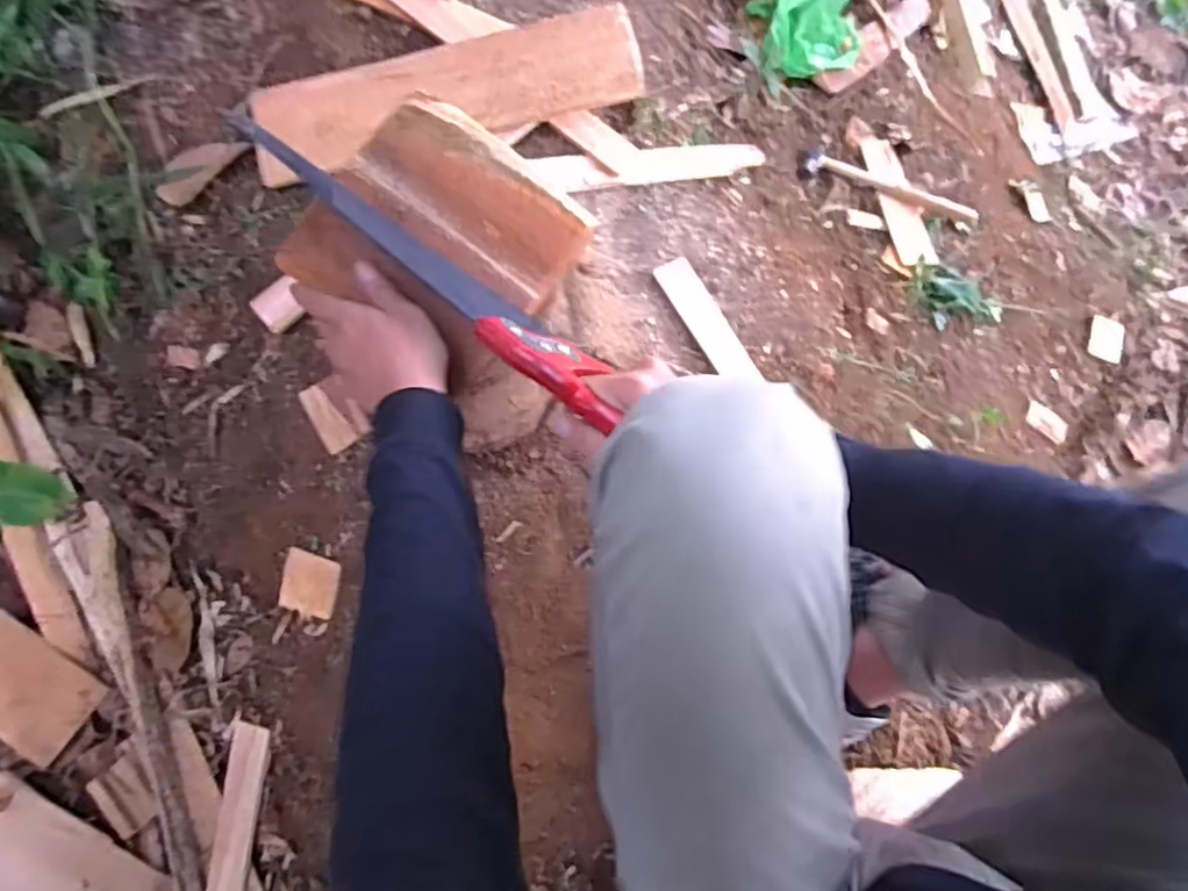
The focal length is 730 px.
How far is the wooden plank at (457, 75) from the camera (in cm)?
74.0
